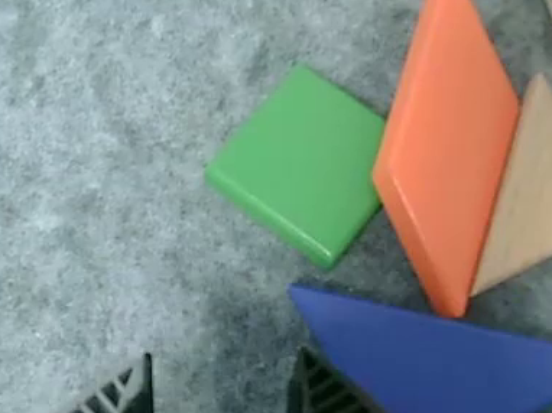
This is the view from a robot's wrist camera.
Would the centre of the photo get closer to the orange parallelogram at x=448, y=215 if the orange parallelogram at x=448, y=215 were nudged slightly leftward?
Answer: yes
For someone standing across from the camera and looking straight back at it, is the tan triangle at x=542, y=194 to the right or left of the green square at x=301, y=165?
Answer: left
Which way could the green square at x=301, y=165 slide in the image and risk hitting the orange parallelogram at x=448, y=215, left or right?
Answer: right
Someone meant to say 'the left one' of the tan triangle at x=542, y=194 and the dark blue triangle at x=457, y=376, as the camera sees them, but said 'the right one' by mistake. Which did they intend, the tan triangle at x=542, y=194 or the dark blue triangle at x=457, y=376?
Answer: the dark blue triangle
Suppose the lens faces north horizontally: is the dark blue triangle at x=457, y=376 more to the east or west of the image centre?
Answer: east
